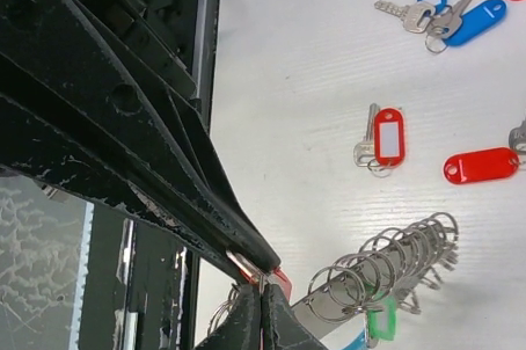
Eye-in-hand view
<question>Give me the depth of the red-tagged key at (496, 163). Give it in inches. No need to be exact. Answer in JSON.</question>
<answer>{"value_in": 12}</answer>
